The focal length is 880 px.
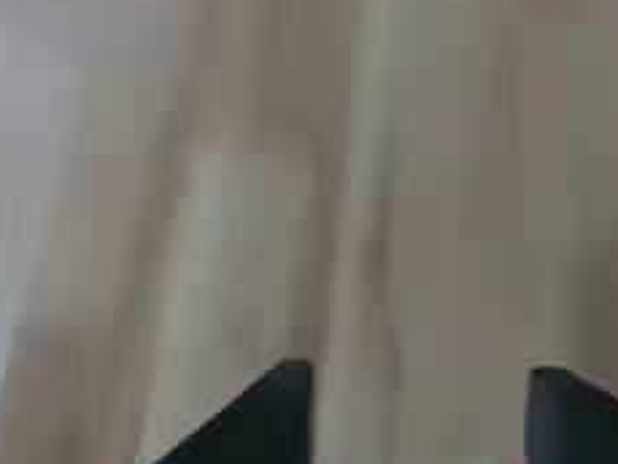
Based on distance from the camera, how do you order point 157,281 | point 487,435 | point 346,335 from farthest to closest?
point 157,281 > point 346,335 > point 487,435

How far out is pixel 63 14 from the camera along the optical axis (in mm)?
296

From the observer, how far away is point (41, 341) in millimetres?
237

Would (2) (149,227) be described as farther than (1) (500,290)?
Yes

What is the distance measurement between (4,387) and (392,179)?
116mm

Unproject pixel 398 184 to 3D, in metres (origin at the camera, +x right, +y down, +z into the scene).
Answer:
(0.023, -0.012, 0.222)

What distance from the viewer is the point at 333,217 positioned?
22.4 centimetres

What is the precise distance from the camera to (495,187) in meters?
0.212

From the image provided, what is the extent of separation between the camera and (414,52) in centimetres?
24.0

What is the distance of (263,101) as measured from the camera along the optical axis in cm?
25.0

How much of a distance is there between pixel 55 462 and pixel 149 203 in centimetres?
7.3

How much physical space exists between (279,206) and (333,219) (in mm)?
16

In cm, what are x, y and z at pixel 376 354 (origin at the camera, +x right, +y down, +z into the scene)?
(1.6, 2.9, 20.2)

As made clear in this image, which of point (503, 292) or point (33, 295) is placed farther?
point (33, 295)

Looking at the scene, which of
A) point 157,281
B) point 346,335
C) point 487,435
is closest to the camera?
point 487,435

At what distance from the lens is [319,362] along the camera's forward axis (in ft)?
0.676

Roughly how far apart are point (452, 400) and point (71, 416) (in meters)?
0.098

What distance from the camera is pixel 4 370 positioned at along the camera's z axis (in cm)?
23.7

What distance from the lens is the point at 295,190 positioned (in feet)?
0.760

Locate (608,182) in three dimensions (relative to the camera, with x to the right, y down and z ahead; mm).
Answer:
(71, -12, 203)

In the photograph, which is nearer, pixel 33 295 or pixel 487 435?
pixel 487 435

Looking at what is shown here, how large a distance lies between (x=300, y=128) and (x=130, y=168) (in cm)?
5.2
